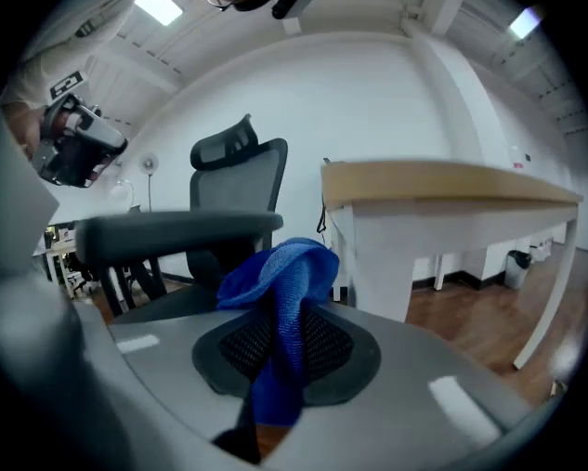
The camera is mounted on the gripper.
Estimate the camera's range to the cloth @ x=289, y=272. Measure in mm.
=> 100
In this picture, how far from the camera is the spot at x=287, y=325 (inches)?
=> 3.7
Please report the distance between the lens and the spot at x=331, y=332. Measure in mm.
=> 70
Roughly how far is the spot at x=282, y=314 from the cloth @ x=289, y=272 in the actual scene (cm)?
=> 3.2
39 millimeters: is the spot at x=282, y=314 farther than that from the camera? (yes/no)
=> Yes.
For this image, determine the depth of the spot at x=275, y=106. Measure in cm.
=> 90.6
